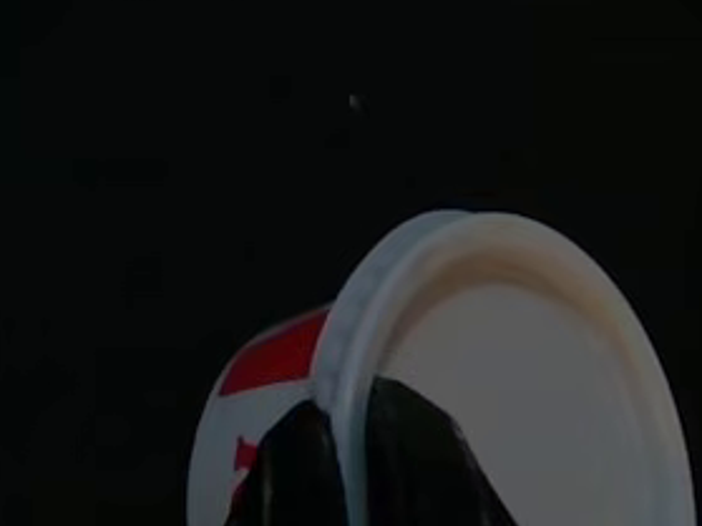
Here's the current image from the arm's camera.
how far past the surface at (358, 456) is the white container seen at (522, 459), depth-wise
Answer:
44 mm
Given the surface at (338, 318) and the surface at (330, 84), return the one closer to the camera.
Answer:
the surface at (338, 318)
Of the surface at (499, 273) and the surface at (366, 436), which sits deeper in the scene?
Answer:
the surface at (499, 273)
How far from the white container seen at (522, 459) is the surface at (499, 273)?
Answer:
26 mm
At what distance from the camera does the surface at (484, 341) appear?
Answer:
139 mm
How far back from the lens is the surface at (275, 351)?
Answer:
125 mm
